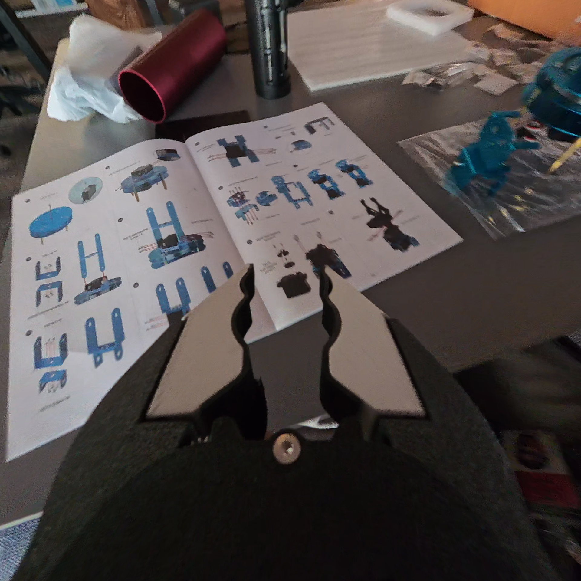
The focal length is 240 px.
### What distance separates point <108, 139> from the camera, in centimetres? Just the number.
33.0

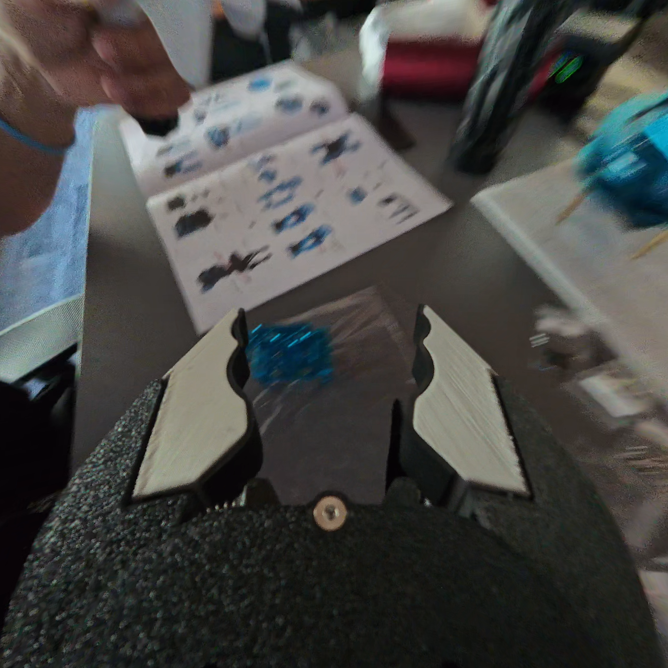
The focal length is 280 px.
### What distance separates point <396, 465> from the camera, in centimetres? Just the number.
19.8

